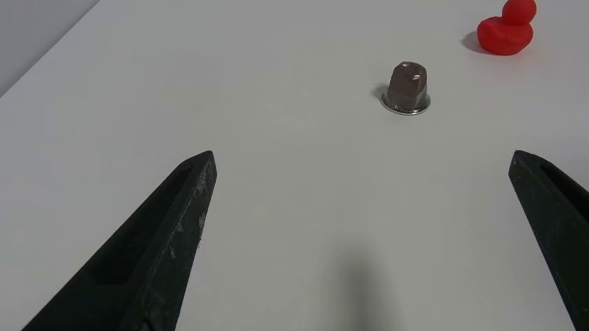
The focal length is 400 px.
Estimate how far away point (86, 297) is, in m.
0.085
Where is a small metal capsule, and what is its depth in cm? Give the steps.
Location: (406, 88)
Opposite edges: (398, 113), (422, 65)
Apparent size = √((422 − 398)² + (113 − 65)²) = 54 px
Physical size ≈ 4.3 cm
Depth = focal length × physical size ÷ apparent size = 400 × 4.3 ÷ 54 = 31.9 cm
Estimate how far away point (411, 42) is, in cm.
42.1
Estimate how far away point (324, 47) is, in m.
0.414
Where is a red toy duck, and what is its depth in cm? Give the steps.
Location: (507, 27)
Opposite edges: (501, 16), (525, 46)
Apparent size = √((525 − 501)² + (46 − 16)²) = 38 px
Physical size ≈ 3.8 cm
Depth = focal length × physical size ÷ apparent size = 400 × 3.8 ÷ 38 = 40.0 cm
